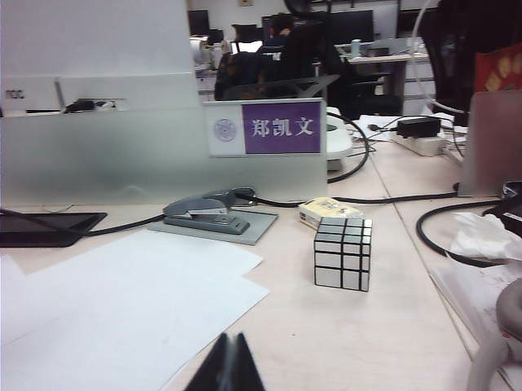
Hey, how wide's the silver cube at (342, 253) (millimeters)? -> 58 mm
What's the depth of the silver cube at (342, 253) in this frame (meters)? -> 0.384 m
